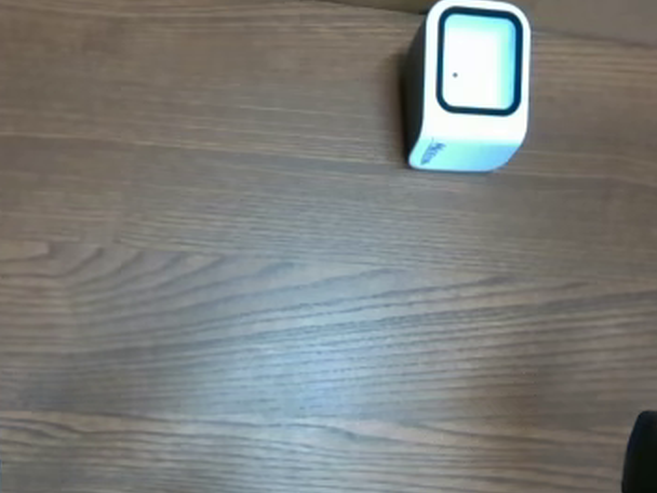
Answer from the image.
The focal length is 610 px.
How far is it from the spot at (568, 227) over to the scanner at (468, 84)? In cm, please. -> Around 16.7 centimeters.
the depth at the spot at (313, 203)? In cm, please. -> Around 50.6 centimeters.
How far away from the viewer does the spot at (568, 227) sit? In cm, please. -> Around 54.9 centimeters.
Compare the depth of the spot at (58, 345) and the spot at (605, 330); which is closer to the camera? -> The spot at (58, 345).
